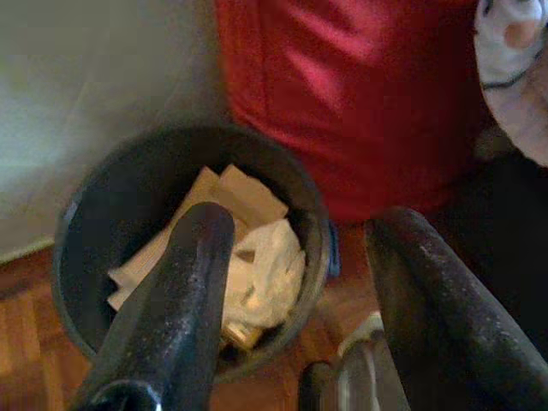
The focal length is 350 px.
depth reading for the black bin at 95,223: 412 mm
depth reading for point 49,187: 521 mm
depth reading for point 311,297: 333 mm
